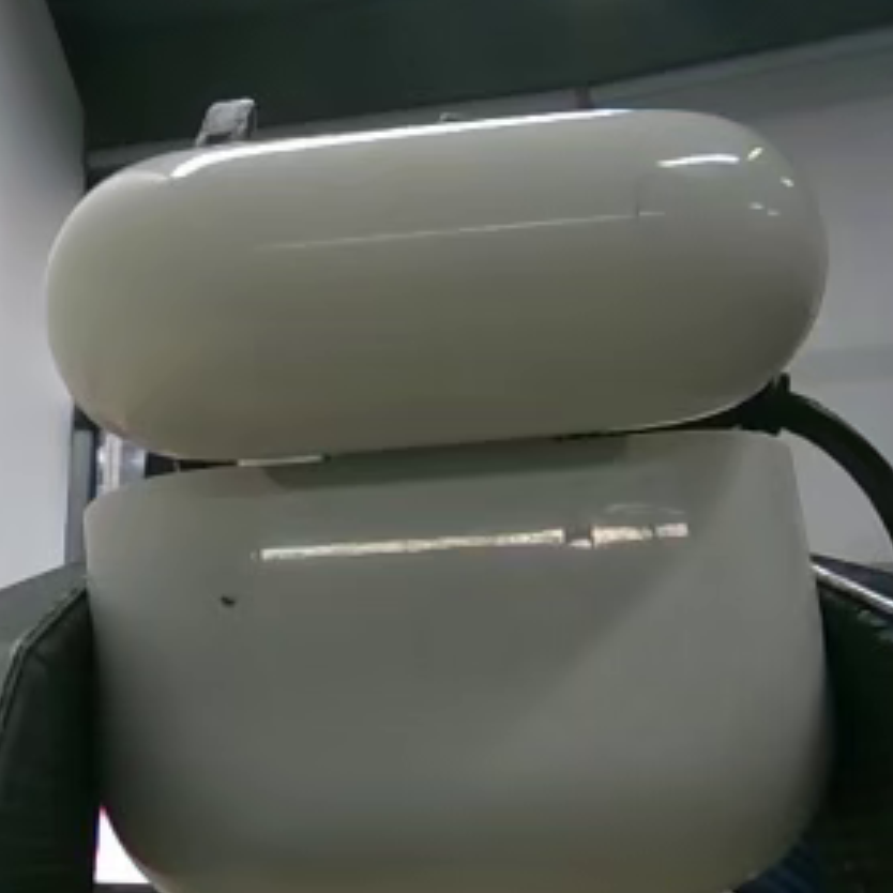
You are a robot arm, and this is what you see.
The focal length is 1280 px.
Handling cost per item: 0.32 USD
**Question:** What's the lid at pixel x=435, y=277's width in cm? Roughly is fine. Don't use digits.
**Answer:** Two centimetres.

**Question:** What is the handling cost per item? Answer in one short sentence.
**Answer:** The handling cost per item is 0.32 USD.

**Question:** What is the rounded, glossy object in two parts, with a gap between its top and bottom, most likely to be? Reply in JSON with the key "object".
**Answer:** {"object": "earbud case"}

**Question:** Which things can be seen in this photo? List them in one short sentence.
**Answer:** There is a glossy white case with its lid open, dark pieces on either side of it, a curved black cable-like strip, and a pale wall behind.

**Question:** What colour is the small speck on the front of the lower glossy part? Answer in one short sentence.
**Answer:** The small speck is black.

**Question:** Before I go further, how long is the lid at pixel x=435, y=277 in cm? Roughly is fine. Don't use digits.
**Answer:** Five centimetres.

